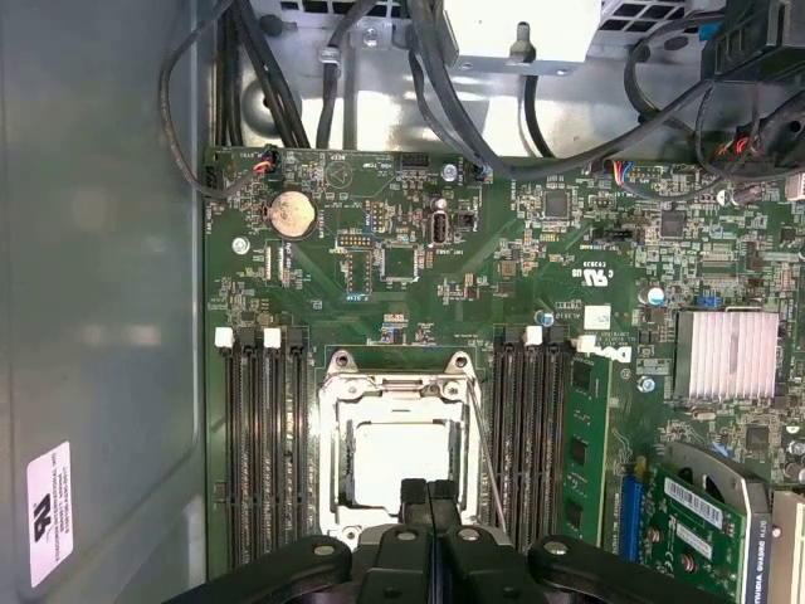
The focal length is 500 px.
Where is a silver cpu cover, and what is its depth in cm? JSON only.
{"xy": [393, 428], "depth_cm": 22.8}
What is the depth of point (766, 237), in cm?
24.4
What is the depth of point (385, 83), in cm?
24.0
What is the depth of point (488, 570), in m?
0.096
